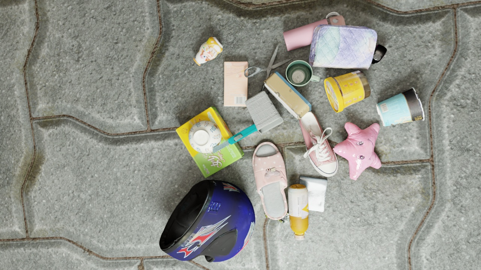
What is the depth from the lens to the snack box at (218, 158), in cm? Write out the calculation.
Edges: (194, 116), (225, 166)
Actual span across the view: about 21.2 cm
Span in the image = sqrt((225 - 194)^2 + (166 - 116)^2) = 59 px
Focal length: about 340 px
Distance = focal length * actual span / span in the image = 340 * 21.2 / 59 = 122.2 cm
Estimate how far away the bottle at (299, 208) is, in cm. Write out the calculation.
Edges: (297, 184), (299, 240)
Actual span across the view: about 19.4 cm
Span in the image = sqrt((299 - 297)^2 + (240 - 184)^2) = 56 px
Distance = focal length * actual span / span in the image = 340 * 19.4 / 56 = 117.8 cm
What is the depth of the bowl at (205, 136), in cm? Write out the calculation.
Edges: (188, 136), (221, 136)
Actual span across the view: about 11.2 cm
Span in the image = 221 - 188 = 33 px
Distance = focal length * actual span / span in the image = 340 * 11.2 / 33 = 115.4 cm
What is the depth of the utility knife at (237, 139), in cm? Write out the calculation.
Edges: (212, 151), (256, 127)
Actual span across the view: about 17.2 cm
Span in the image = sqrt((256 - 212)^2 + (151 - 127)^2) = 50 px
Distance = focal length * actual span / span in the image = 340 * 17.2 / 50 = 117.0 cm
